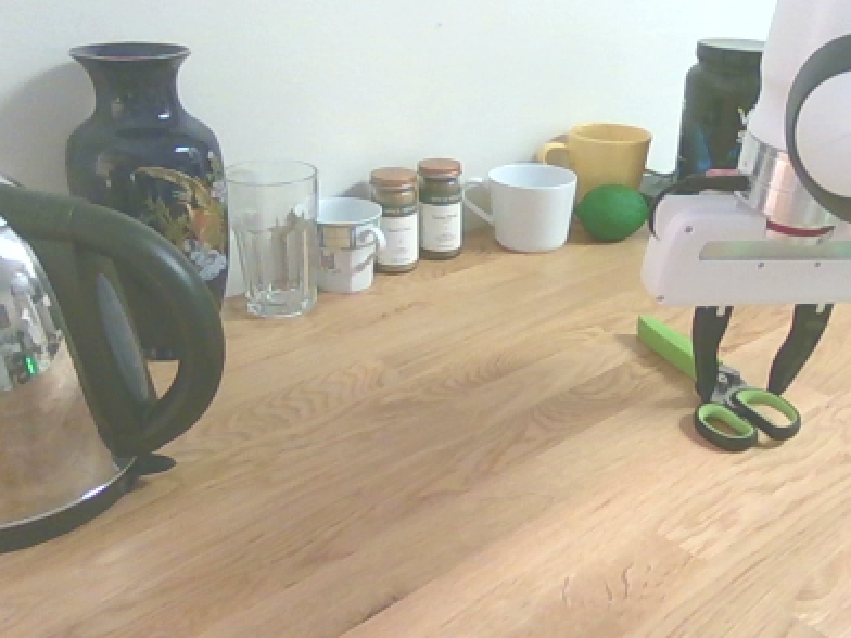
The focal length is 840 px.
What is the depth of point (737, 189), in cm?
58.3
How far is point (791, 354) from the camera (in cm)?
67.0
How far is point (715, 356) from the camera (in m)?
0.65
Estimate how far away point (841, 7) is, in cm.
49.5
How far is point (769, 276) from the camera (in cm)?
61.1
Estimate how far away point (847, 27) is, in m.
0.50
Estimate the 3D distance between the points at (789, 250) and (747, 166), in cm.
7.4
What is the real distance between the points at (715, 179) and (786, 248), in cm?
7.8
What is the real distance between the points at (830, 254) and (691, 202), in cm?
11.6
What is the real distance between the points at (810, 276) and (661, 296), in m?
0.11
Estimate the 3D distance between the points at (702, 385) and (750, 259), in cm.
11.8
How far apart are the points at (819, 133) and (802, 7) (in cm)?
12.5
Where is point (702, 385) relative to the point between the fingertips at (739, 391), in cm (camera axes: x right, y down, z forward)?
-3.5, -0.8, -2.5
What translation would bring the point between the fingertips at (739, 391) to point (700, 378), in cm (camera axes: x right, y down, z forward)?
-3.8, -1.3, -2.8
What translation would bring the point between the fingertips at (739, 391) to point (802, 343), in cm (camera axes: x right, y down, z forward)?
4.2, -4.1, -3.0
